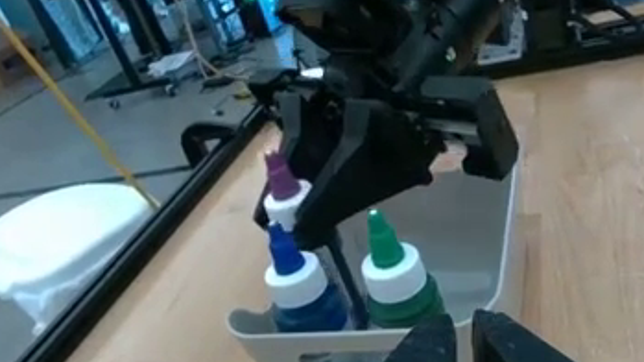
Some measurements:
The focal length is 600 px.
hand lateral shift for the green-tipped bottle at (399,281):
Left: 0.5 inches
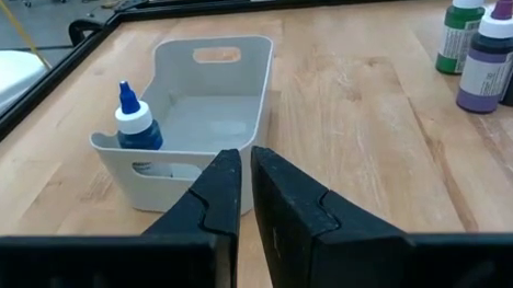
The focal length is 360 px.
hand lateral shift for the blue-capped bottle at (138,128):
Left: 2.6 inches
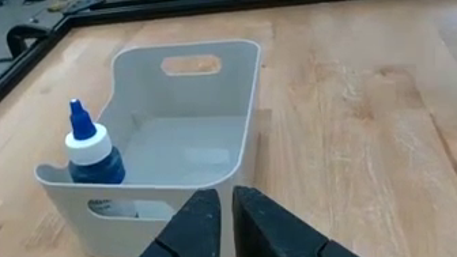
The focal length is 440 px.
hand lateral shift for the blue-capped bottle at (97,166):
Left: 2.5 inches
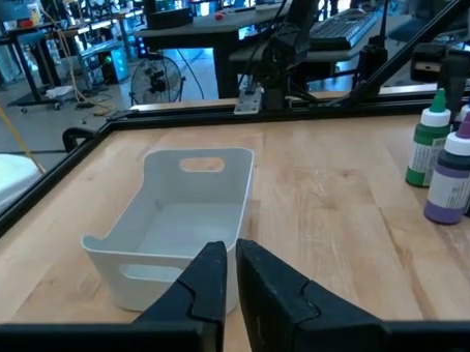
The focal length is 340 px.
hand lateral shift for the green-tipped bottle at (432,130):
Right: 10.4 inches
